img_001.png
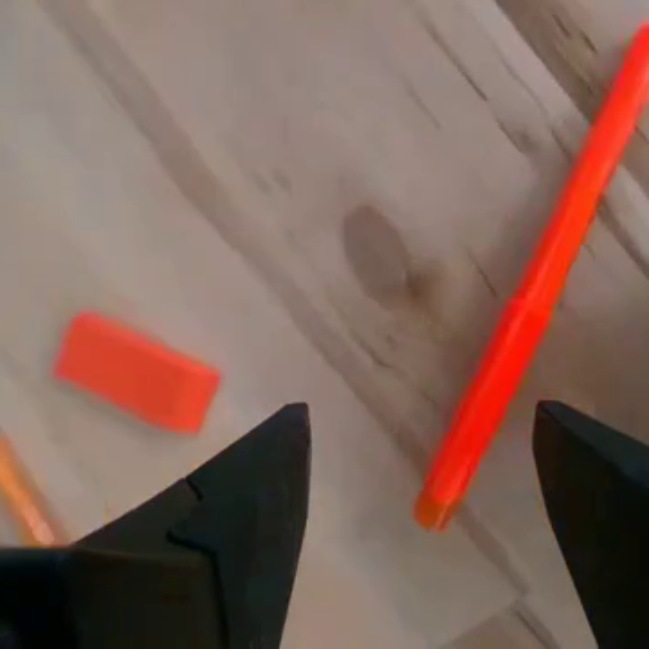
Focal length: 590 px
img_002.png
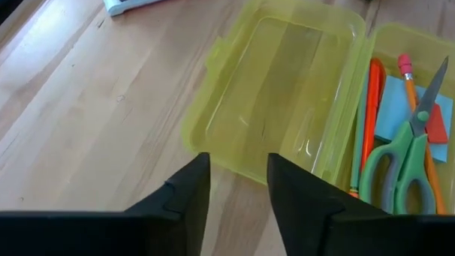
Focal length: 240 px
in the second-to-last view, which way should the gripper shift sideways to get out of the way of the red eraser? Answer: right
